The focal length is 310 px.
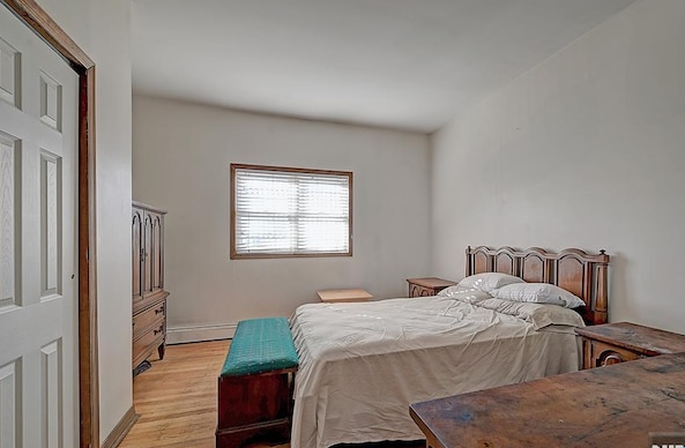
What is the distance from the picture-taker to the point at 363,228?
14.8 feet

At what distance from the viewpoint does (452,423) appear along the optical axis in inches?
31.8

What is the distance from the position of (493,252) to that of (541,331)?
131cm

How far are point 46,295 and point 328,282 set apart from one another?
319 centimetres

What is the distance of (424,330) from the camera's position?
84.0 inches

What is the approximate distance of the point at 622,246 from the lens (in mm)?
2196

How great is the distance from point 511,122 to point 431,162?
161 cm

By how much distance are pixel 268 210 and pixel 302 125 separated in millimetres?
1260

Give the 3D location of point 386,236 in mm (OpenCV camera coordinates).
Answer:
(664, 182, 4612)

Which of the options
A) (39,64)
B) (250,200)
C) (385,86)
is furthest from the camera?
(250,200)

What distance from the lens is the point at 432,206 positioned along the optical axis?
4.72m

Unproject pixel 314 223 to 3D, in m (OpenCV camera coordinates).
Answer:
(-0.38, -0.01, 4.36)

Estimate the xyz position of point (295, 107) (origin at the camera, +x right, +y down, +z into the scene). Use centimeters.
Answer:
(-58, -145, 390)

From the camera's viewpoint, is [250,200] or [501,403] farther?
[250,200]

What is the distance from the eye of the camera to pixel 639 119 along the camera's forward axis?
2.10 meters

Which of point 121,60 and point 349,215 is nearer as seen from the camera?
point 121,60

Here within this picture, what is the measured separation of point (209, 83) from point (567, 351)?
160 inches

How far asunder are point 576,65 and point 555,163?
803mm

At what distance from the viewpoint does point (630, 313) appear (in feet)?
7.04

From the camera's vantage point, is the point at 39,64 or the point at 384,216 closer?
the point at 39,64

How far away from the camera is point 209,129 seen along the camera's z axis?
395 centimetres

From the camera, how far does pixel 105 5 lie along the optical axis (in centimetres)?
190

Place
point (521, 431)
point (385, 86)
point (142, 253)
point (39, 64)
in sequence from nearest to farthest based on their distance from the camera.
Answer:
point (521, 431)
point (39, 64)
point (142, 253)
point (385, 86)
